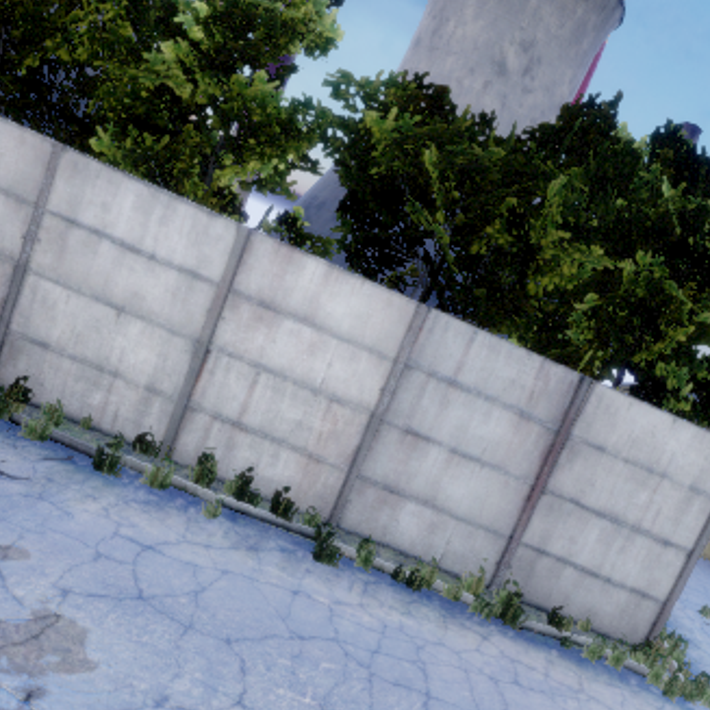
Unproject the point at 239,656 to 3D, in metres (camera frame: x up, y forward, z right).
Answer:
(-3.01, 6.92, -1.11)

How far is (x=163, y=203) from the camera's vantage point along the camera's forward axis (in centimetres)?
1083

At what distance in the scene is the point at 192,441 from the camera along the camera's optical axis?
11159 millimetres

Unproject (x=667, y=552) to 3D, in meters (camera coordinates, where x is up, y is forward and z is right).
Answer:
(-3.15, 10.15, 4.97)

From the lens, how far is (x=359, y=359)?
10655 mm

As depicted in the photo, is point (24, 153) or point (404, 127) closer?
point (24, 153)

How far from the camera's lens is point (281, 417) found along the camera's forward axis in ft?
35.8

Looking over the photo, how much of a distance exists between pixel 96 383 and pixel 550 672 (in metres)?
7.84

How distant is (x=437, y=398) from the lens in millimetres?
10695

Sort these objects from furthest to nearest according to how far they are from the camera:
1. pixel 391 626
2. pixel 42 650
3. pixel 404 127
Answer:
1. pixel 404 127
2. pixel 391 626
3. pixel 42 650

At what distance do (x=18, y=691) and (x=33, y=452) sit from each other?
466 cm

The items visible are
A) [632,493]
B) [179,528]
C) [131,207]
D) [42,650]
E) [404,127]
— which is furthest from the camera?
[404,127]

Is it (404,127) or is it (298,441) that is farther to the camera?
(404,127)

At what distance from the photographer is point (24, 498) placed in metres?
8.64

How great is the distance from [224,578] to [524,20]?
282ft

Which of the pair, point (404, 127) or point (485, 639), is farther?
point (404, 127)

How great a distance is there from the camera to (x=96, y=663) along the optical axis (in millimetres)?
6219

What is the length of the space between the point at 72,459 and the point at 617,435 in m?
7.76

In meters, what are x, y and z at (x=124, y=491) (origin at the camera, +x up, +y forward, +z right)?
(-1.85, 9.68, -2.93)

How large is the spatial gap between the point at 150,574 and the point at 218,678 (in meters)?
1.79

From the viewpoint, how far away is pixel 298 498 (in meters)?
11.0

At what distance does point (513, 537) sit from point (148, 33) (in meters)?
11.3

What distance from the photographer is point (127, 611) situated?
709cm
